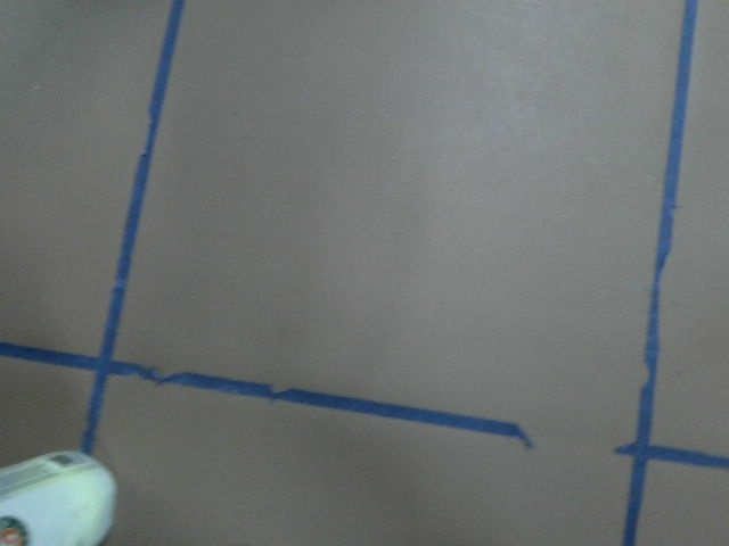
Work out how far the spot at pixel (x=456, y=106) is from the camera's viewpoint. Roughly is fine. It's roughly 40 cm from the lens.
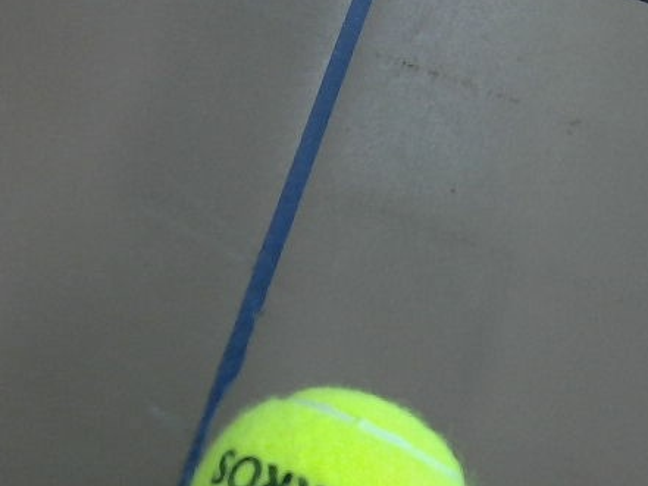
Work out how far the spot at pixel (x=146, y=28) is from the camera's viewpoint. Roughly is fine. It's roughly 34 cm from the lens.
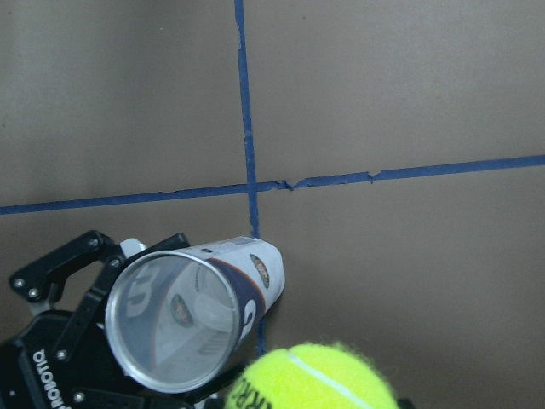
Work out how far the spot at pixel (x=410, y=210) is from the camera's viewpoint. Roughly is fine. It's roughly 40 cm from the lens.
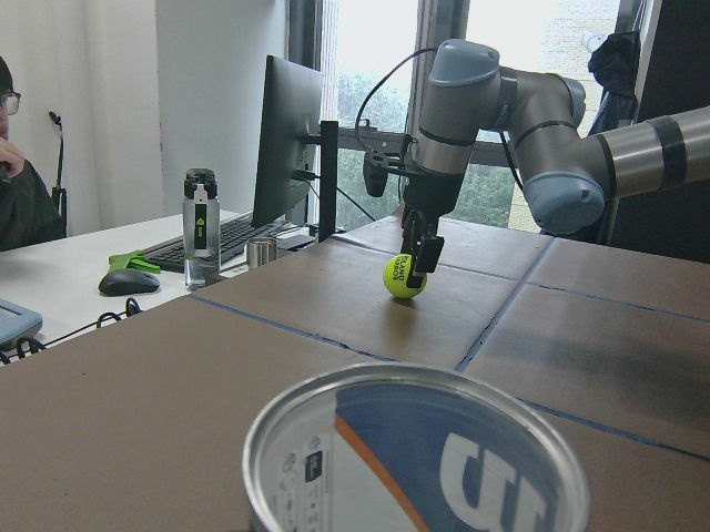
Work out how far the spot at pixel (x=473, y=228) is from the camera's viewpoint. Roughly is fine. It's roughly 131 cm from the lens.
